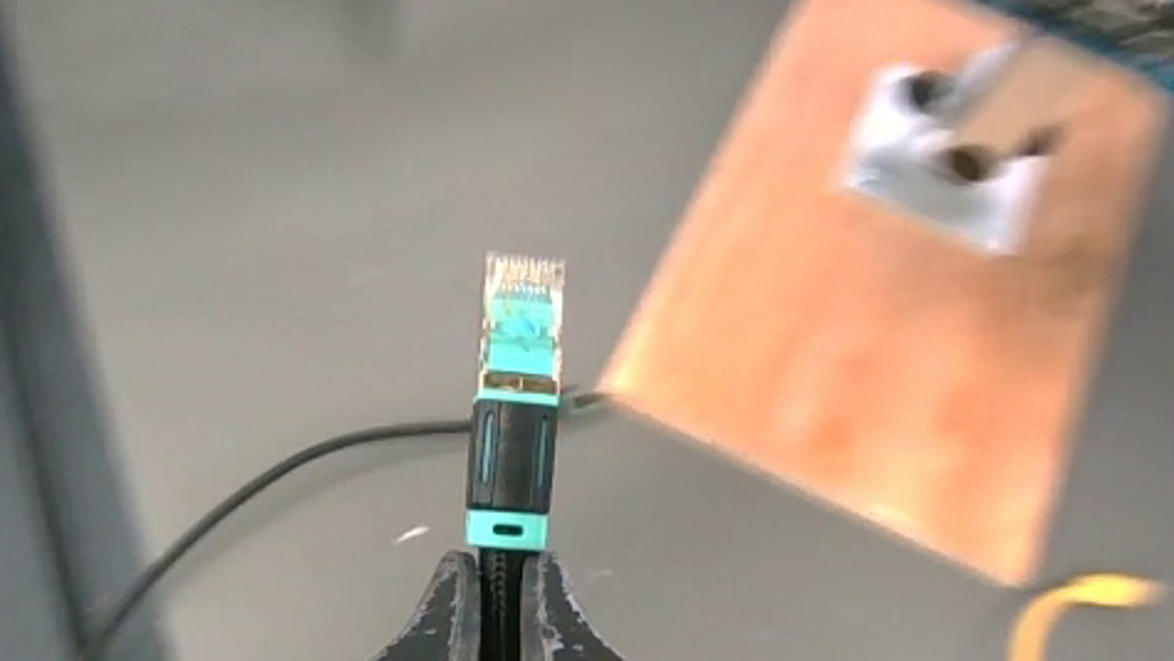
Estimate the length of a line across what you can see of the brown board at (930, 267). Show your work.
Physical span ≈ 22.7 cm
Edges: (711, 164), (1099, 346)
Span in pixels = √((1099 − 711)² + (346 − 164)²) = 429 px
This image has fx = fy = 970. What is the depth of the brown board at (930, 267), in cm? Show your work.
Distance from the camera = focal length × physical span ÷ span in pixels = 970 × 22.7 ÷ 429 = 51.3 cm
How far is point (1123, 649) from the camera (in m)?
0.46
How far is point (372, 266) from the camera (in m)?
0.51
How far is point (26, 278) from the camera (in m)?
0.49
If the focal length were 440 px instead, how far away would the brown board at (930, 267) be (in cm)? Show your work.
Distance from the camera = focal length × physical span ÷ span in pixels = 440 × 22.7 ÷ 429 = 23.3 cm
